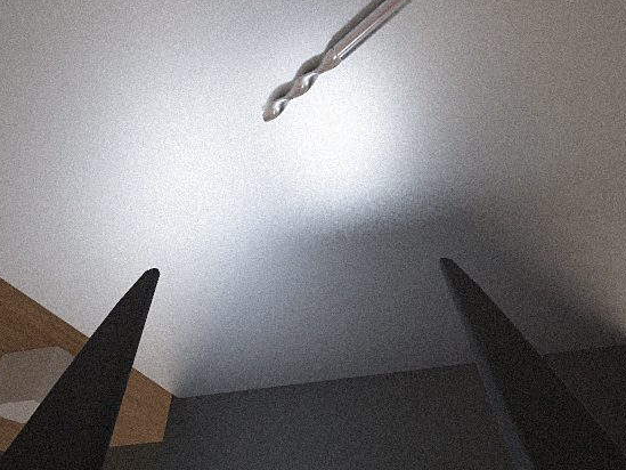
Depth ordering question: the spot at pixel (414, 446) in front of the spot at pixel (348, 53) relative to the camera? no
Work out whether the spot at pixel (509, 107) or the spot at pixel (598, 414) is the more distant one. the spot at pixel (598, 414)
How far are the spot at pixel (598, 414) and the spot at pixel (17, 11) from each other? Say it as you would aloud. sixty-three centimetres
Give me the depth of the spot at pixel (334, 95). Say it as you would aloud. nineteen centimetres
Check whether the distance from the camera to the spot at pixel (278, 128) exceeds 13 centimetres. yes
